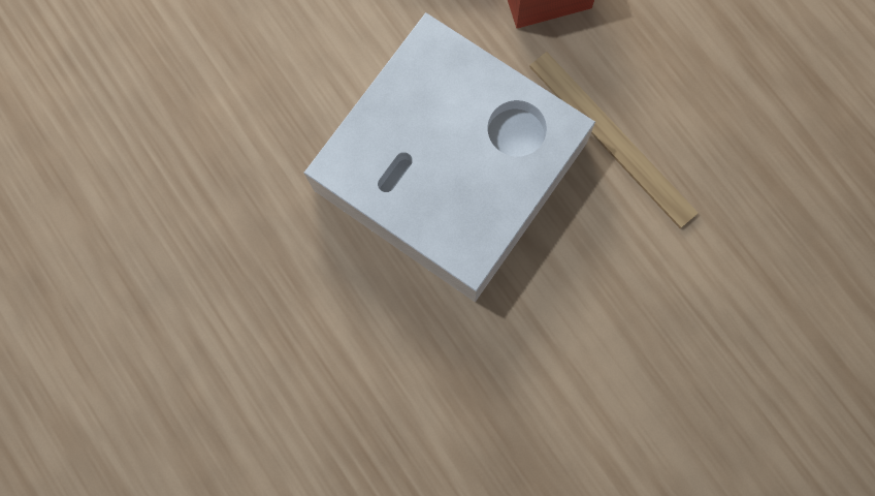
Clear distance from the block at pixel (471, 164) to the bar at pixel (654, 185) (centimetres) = 0.6
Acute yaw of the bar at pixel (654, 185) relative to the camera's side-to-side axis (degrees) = 50
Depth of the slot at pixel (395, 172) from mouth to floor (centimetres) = 1.3
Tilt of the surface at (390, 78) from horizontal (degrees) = 0
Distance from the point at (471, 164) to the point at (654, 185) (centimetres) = 10.7
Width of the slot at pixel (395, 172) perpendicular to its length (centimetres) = 0.9
